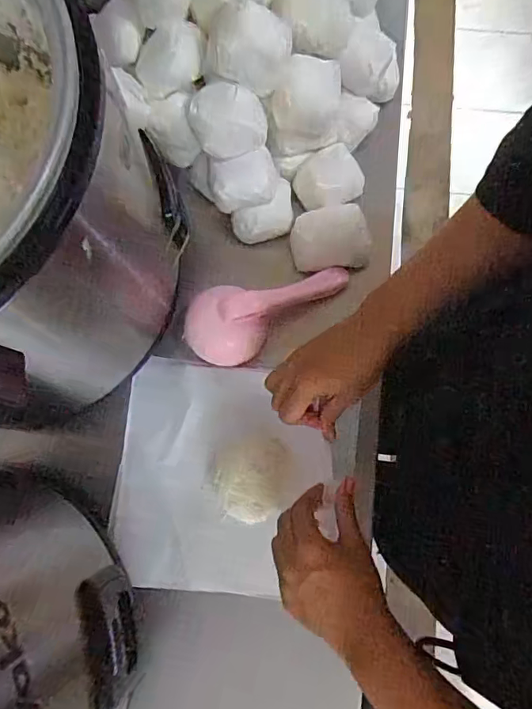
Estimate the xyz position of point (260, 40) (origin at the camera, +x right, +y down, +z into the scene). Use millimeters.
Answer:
(-6, -317, 501)

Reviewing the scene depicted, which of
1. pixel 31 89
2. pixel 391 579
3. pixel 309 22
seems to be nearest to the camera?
pixel 31 89

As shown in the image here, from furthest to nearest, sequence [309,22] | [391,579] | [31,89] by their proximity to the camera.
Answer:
1. [391,579]
2. [309,22]
3. [31,89]

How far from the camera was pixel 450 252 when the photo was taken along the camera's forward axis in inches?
17.03

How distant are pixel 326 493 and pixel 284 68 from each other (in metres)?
0.45

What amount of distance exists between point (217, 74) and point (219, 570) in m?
0.54

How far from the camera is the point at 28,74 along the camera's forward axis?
0.47 metres

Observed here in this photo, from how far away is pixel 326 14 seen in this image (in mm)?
559

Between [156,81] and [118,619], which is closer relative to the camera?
[118,619]

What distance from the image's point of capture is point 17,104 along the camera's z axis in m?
0.47

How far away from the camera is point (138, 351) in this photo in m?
0.55

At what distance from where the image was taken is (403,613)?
0.64 meters

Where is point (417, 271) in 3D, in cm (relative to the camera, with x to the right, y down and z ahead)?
(13.7, -7.6, 44.8)

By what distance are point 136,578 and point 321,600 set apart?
226mm

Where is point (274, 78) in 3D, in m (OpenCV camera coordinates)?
(0.009, -0.297, 0.533)

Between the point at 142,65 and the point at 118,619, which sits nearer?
the point at 118,619

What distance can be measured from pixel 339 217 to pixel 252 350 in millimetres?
195

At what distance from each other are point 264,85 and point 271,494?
44.0cm

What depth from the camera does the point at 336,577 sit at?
0.42 metres

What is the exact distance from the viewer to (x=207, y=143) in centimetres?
55.1

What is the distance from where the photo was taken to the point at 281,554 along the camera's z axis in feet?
1.53

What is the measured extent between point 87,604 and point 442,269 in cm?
42.6

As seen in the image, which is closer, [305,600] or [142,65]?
[305,600]
